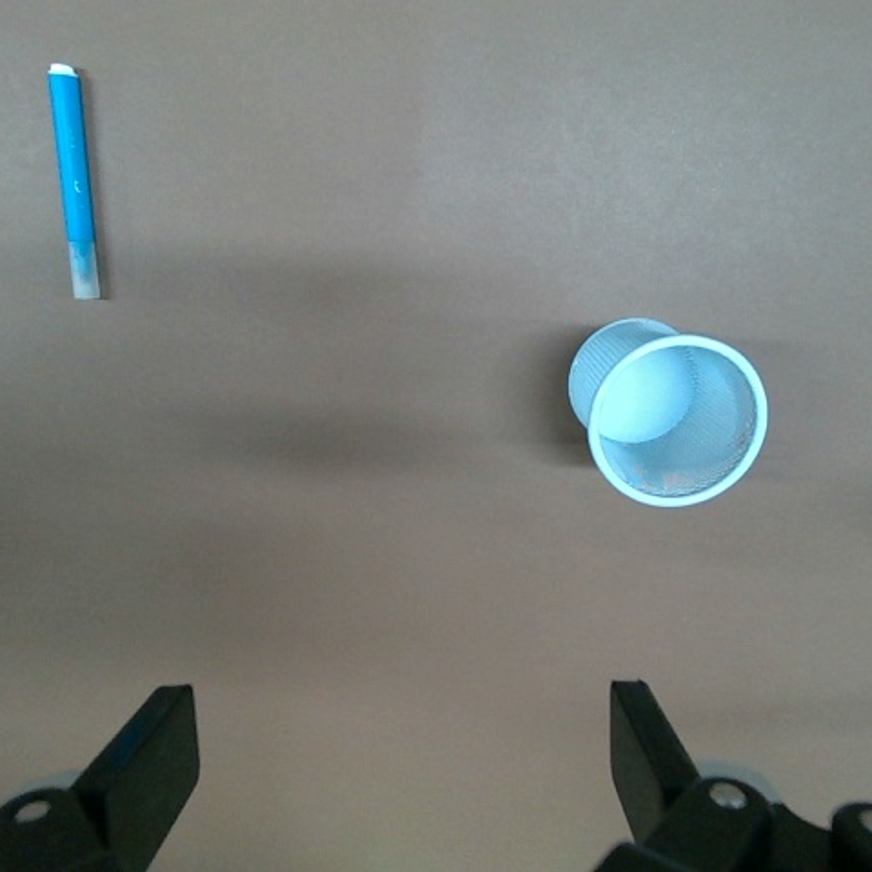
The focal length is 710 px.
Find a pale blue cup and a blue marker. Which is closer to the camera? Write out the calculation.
Pale blue cup: at (671, 404), depth ≈ 44.3 cm
Blue marker: at (60, 77), depth ≈ 39.5 cm
Comparison: 39.5 < 44.3
Answer: blue marker
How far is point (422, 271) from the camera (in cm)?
43.1
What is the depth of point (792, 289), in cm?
42.3
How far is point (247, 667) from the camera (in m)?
0.520
